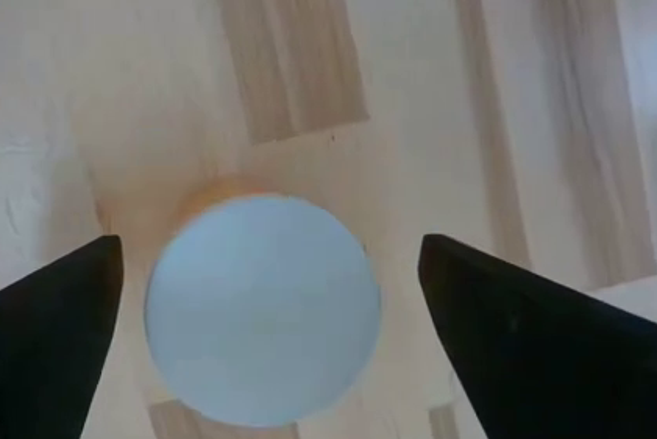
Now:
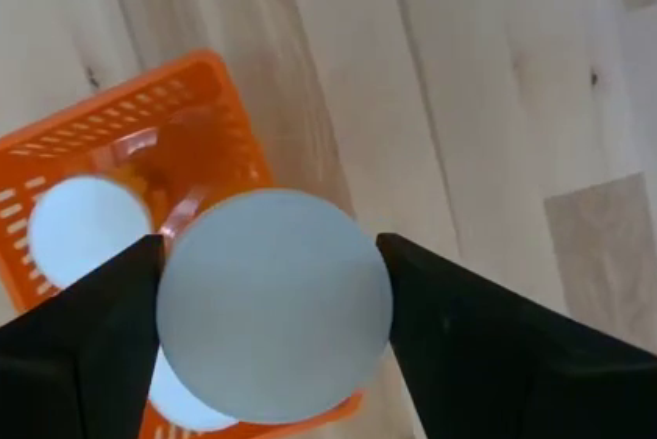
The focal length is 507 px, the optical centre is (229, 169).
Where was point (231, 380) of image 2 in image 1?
moved
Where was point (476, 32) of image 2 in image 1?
[38, 158]
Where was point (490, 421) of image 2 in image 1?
on the gripper
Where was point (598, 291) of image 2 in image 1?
out of view
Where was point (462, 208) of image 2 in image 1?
hidden
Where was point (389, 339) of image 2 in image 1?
on the gripper
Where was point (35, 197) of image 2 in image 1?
out of view
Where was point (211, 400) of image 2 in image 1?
moved
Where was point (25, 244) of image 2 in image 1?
out of view
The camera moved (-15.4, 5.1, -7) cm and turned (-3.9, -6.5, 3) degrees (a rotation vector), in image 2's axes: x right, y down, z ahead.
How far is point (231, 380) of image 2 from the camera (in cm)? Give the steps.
Match in image 1: it moved, so can't triangulate
Depth: about 9.4 cm
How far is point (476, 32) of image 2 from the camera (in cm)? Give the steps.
Match in image 1: (38, 158)
Lens distortion: small
With the camera's turn undone = (38, 158) rotated by (3.9, 6.5, -3) degrees = (100, 133)
Shift in x = 100 - 476 = -376 px
Pixels from centre = 100 - 229 = -129 px
Depth = (focal length * move right - pixels from centre * move ahead) / shift = (507 * (-15.4) - (-129) * (-7)) / (-376) = (-7807.8 - 903) / (-376) = -8710.8 / (-376) = 23.2 cm
